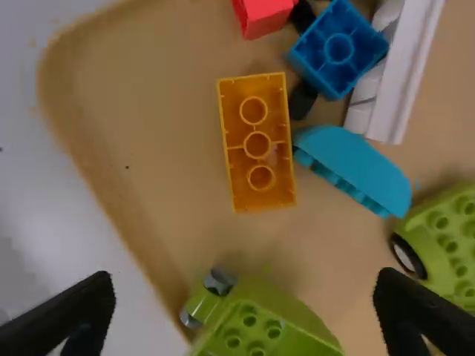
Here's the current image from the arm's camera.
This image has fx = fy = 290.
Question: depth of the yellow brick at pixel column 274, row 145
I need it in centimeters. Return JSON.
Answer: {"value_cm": 14.8}

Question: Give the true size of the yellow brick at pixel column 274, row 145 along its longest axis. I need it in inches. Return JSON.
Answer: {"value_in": 2.6}

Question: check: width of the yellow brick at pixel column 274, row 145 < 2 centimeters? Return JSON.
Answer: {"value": false}

